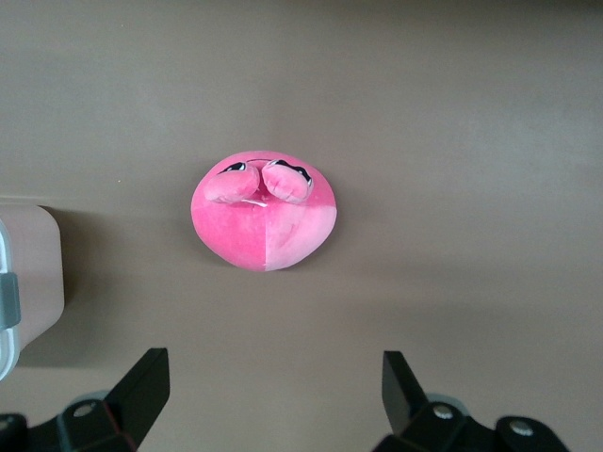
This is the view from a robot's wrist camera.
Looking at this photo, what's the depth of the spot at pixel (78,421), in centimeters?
10.1 cm.
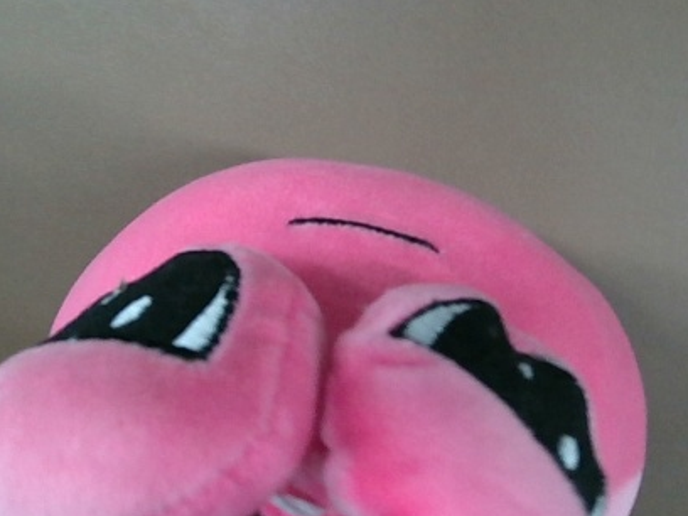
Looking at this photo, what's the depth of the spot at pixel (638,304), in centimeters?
25.5 cm.
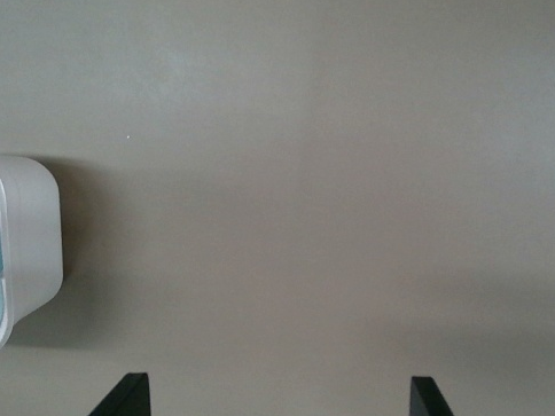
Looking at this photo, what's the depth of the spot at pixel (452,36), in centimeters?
51.4 cm.
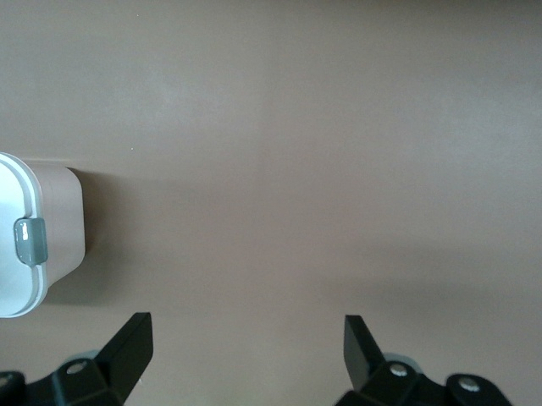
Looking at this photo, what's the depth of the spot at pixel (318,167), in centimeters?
55.9 cm.
